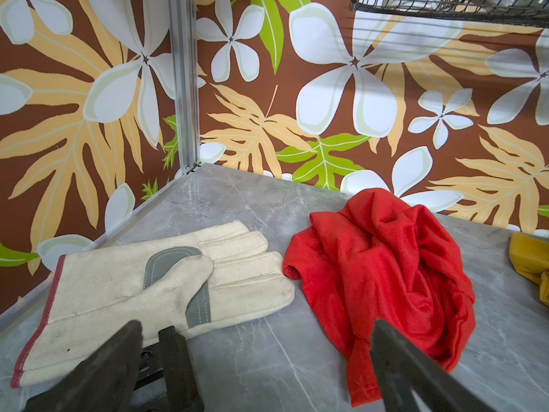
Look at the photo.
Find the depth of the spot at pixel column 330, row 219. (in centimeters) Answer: Somewhere near 31.9 cm.
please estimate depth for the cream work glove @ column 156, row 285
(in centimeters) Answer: Somewhere near 23.0 cm.
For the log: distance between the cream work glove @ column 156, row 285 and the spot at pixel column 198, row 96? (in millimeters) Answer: My estimate is 405 mm.
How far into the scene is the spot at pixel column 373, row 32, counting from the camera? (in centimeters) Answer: 39.1 cm from the camera.
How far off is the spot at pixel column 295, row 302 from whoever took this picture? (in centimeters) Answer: About 26.6 cm from the camera.
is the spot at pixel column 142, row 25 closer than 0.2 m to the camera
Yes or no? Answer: no
